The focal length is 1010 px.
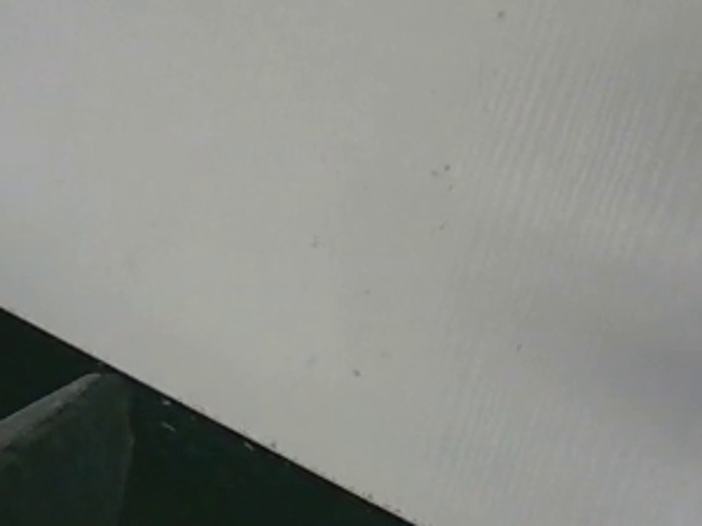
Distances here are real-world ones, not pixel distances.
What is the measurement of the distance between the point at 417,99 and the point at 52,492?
0.247 m

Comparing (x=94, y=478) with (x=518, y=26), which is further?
(x=518, y=26)

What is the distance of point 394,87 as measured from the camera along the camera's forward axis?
351 millimetres

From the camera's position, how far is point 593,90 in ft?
1.020

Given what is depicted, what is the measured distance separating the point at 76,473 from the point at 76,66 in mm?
341

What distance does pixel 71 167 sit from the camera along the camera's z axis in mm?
442

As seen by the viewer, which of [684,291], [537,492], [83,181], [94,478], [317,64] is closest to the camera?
[94,478]

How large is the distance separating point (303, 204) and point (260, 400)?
77 millimetres

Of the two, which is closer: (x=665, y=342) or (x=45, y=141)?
(x=665, y=342)

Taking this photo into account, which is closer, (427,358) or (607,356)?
(607,356)

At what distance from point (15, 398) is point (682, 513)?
301 mm

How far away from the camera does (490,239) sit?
332mm

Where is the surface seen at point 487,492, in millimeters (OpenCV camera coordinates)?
(46, 76, 333)

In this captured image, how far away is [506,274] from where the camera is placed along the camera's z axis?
0.328m

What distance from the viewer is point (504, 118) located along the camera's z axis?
1.077 ft

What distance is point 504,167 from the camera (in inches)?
12.93

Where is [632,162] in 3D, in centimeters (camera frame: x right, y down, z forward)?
(8.7, -3.1, 30.4)

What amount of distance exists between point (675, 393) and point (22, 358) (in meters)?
0.293

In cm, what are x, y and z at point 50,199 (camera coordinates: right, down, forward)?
(-12.9, -2.7, 45.0)

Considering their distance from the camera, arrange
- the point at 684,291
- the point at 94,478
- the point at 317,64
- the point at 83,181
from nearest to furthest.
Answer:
the point at 94,478 → the point at 684,291 → the point at 317,64 → the point at 83,181

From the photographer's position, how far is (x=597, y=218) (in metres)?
0.311

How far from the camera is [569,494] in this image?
0.317m

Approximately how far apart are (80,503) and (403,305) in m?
0.228
